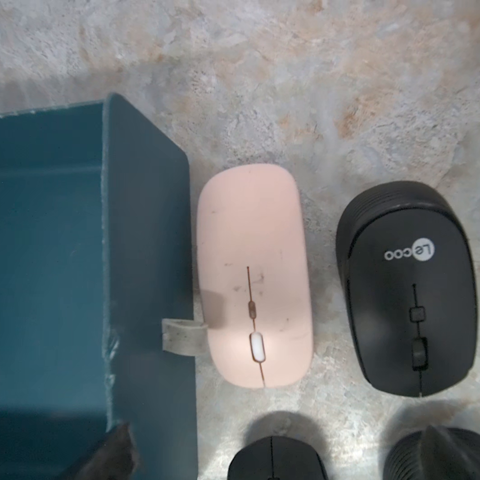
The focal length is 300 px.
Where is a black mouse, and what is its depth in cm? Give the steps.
Position in the image: (408, 290)
Opposite edges: (345, 302), (474, 275)
Size in the image = sqrt((474 - 345)^2 + (302 - 275)^2) = 132 px
Physical size: about 5.8 cm
Depth = focal length * physical size / size in the image = 300 * 5.8 / 132 = 13.2 cm
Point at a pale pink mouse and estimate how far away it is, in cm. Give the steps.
Position in the image: (254, 280)
Opposite edges: (199, 283), (308, 271)
Size in the image = sqrt((308 - 199)^2 + (283 - 271)^2) = 110 px
Physical size: about 5.7 cm
Depth = focal length * physical size / size in the image = 300 * 5.7 / 110 = 15.5 cm
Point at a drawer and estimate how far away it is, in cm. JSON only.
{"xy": [2, 280], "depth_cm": 19.5}
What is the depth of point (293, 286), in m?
0.15
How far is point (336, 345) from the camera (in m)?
0.17
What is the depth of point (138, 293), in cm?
12.1
